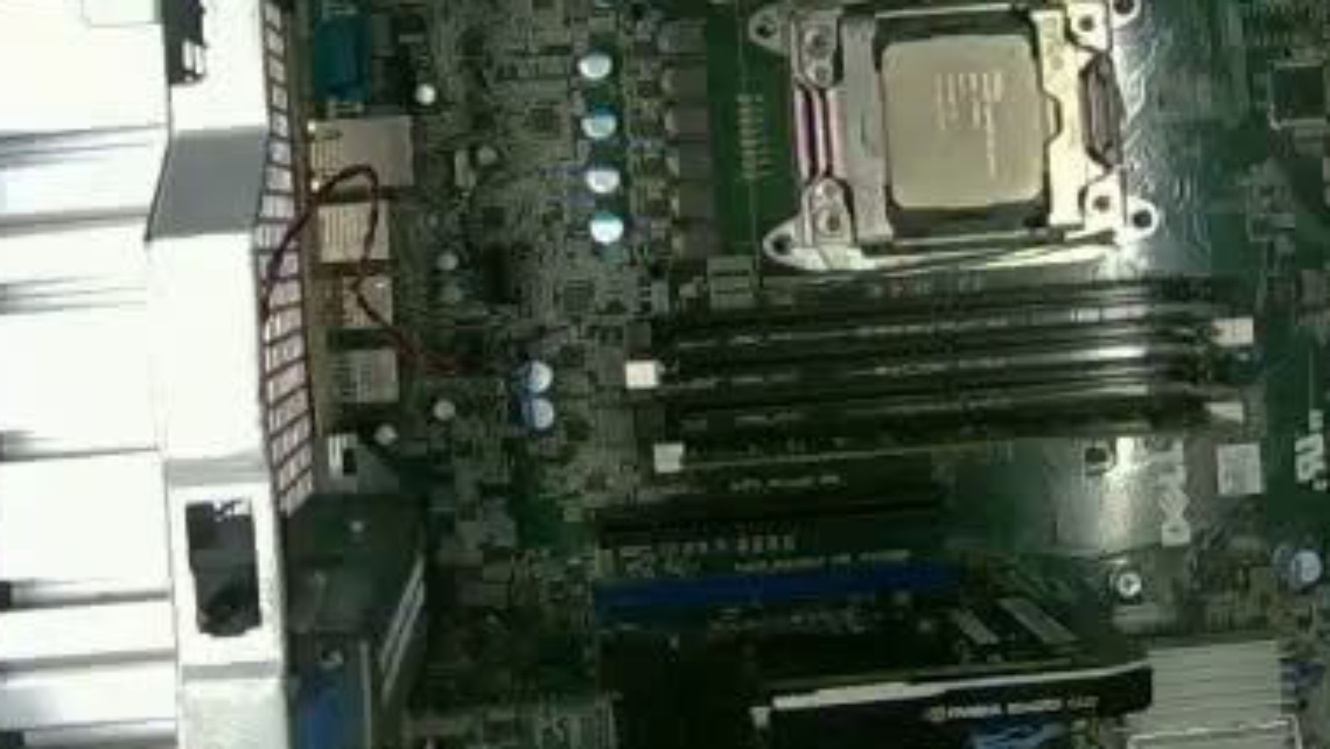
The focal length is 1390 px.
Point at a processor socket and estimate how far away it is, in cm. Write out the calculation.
Position in the image: (957, 103)
Edge pixels: (795, 132), (1120, 111)
Size in the image = √((1120 - 795)² + (132 - 111)²) = 326 px
Real size ≈ 8.4 cm
Depth = focal length · real size / size in the image = 1390 · 8.4 / 326 = 35.8 cm
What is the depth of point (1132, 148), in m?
0.360
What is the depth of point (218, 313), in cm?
20.4
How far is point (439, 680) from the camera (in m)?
0.350
